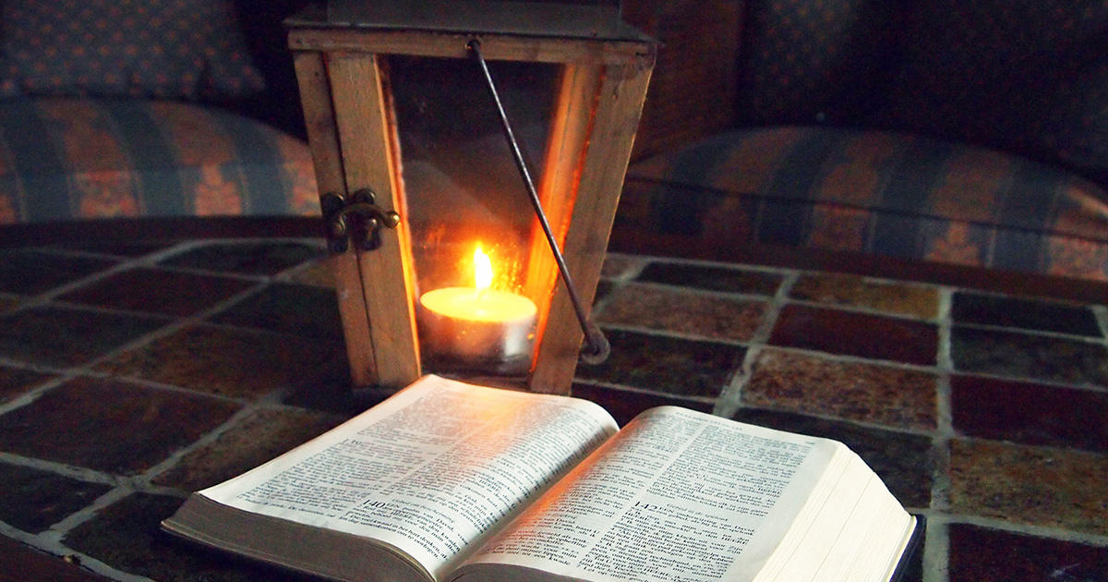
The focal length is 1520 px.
(1) How far is the lantern handle located at (587, 327) from me, looking through this camera? I need it in m. Answer in JSON.
Solution: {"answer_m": 0.731}
(2) What is the depth value of the brass latch located at (355, 220)? I need it in m. Answer in JSON.
Solution: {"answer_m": 0.736}
(3) What distance is the lantern glass panel located at (473, 209) from the camera at? I need it in m. Answer in JSON.
Solution: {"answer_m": 0.731}
(4) At what distance from the camera does the lit candle located at (478, 322) appear? I need it in m. Answer in JSON.
Solution: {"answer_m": 0.737}
(5) camera to the ceramic tile located at (226, 360) distance pls
I need it in m. Answer in JSON.
Solution: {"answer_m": 0.809}
(6) Distance between the lit candle located at (478, 322) and the lantern handle located at (587, 327) please
I need it in m. Answer in JSON.
Solution: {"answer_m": 0.053}
(7) From the lantern glass panel located at (473, 209), how far is the ceramic tile located at (226, 360)? I need it in m. Answer in JSON.
Solution: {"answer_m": 0.175}
